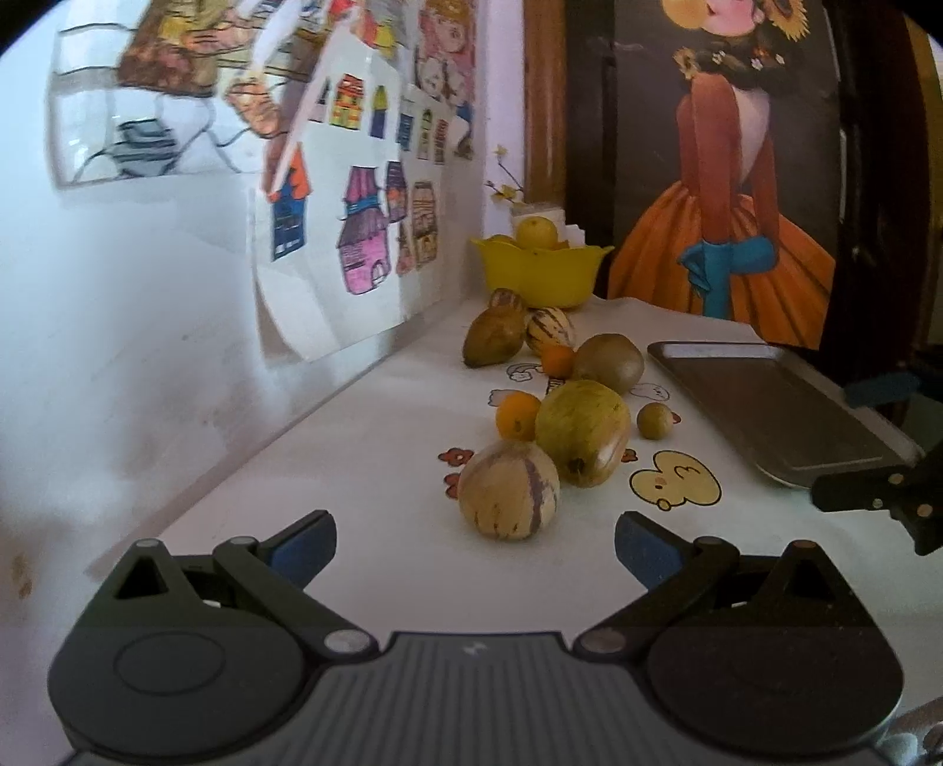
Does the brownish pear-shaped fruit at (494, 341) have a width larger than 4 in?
no
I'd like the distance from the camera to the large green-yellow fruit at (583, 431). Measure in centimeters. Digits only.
21.7
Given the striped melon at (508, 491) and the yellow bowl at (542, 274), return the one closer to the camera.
striped melon
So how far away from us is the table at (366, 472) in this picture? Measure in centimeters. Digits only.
24.6
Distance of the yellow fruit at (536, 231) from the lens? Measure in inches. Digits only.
21.3
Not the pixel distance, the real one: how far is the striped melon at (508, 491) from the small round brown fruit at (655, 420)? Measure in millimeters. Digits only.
152
